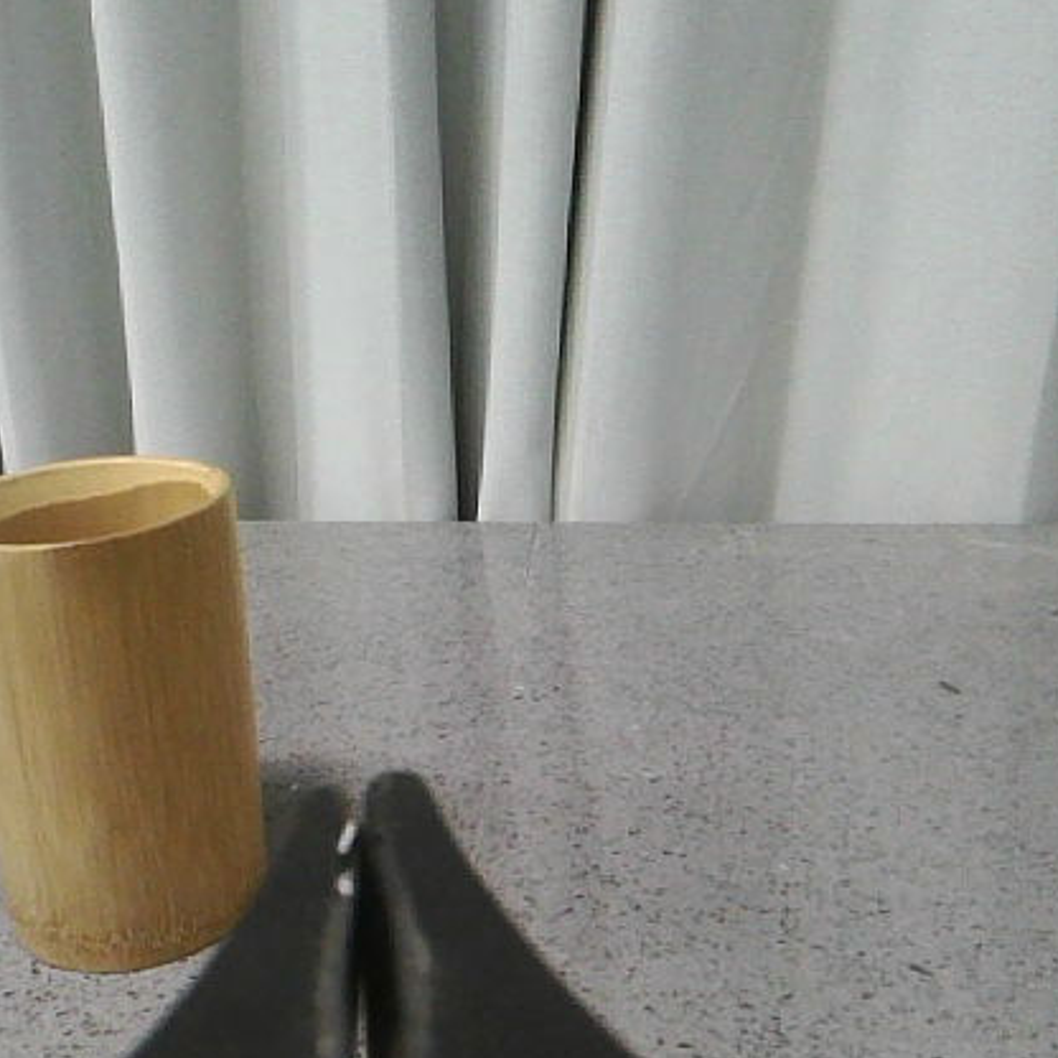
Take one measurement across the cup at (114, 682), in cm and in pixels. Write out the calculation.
Physical size: about 14.8 cm
Opposite edges: (73, 460), (166, 961)
Apparent size = sqrt((166 - 73)^2 + (961 - 460)^2) = 510 px
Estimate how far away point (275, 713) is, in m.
0.495
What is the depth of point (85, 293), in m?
0.738
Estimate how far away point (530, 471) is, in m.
0.681
